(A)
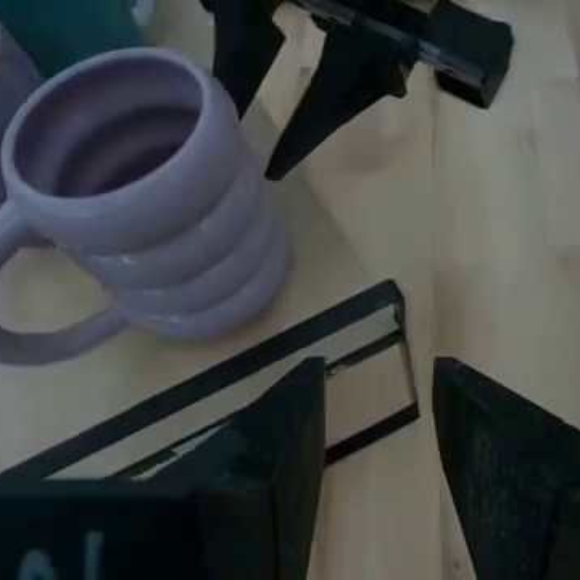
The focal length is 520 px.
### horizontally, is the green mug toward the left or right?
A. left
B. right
A. left

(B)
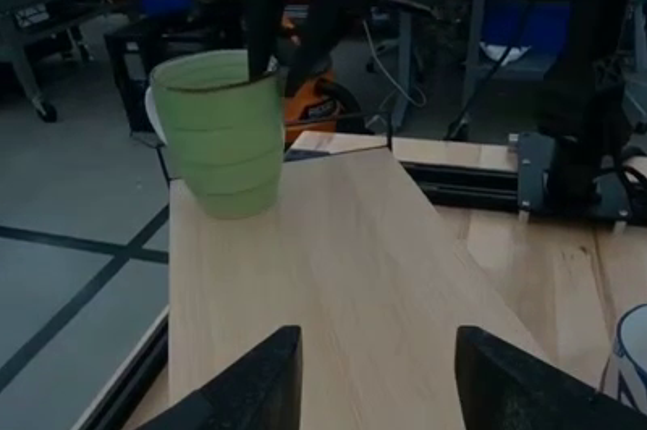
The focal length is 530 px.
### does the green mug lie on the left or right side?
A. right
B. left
B. left

